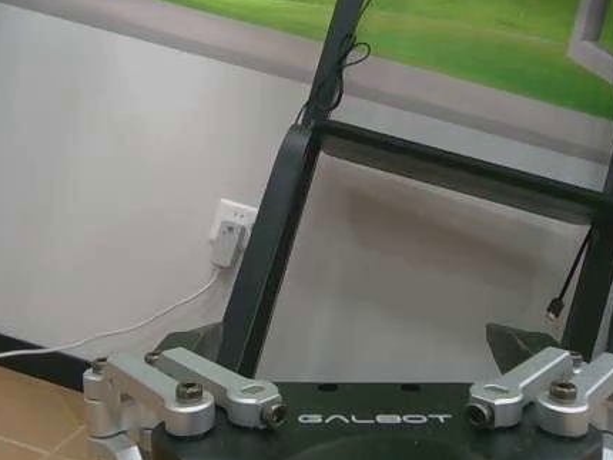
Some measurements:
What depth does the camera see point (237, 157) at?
108.1 cm
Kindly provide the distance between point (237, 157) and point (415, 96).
36.2 cm
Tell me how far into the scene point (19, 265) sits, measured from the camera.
112.1 cm
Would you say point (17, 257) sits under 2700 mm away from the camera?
yep
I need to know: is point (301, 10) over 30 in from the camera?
yep
